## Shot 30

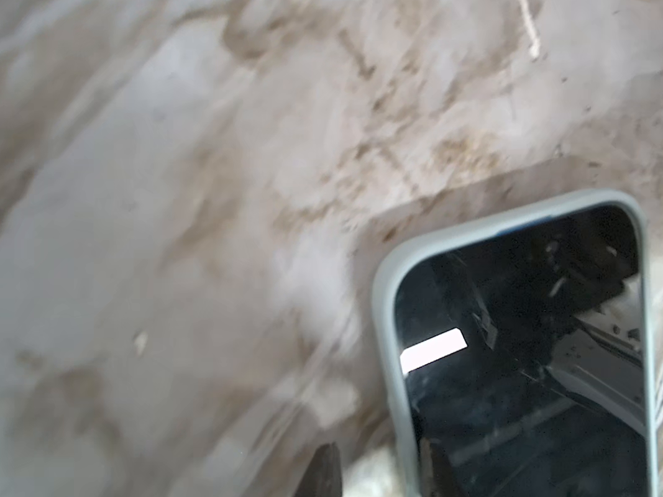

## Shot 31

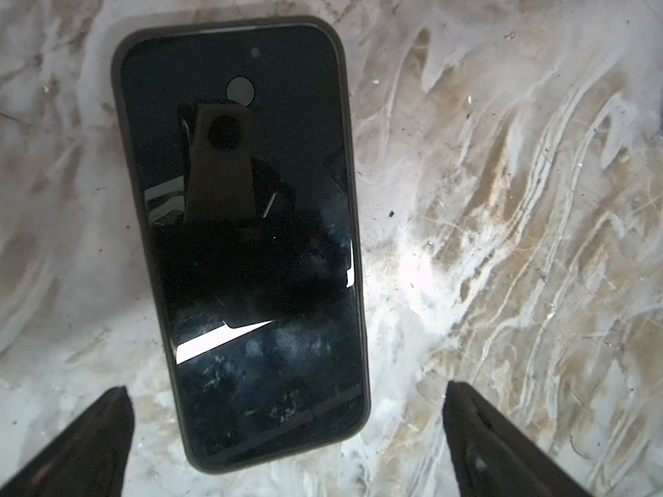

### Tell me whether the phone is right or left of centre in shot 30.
right

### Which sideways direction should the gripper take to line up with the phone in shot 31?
left

